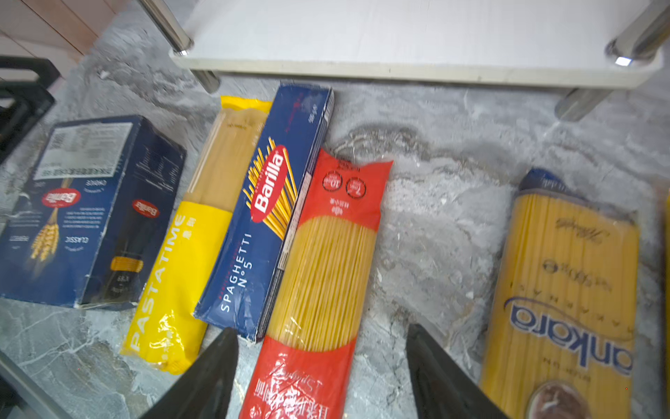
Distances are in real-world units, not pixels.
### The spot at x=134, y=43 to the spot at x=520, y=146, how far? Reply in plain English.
About 0.664 m apart.

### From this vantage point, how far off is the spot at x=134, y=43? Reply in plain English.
The depth is 0.465 m.

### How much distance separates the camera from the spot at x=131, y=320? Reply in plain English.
The camera is 0.244 m from the spot at x=131, y=320.

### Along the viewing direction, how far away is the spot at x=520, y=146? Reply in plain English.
Estimated at 0.246 m.

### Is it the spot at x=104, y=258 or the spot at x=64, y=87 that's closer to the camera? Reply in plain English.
The spot at x=104, y=258 is in front.

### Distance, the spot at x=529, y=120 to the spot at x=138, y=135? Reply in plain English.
The distance is about 0.433 m.

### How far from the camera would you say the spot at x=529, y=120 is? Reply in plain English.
Roughly 0.253 m.

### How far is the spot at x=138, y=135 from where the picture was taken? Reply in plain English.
0.265 m or so.

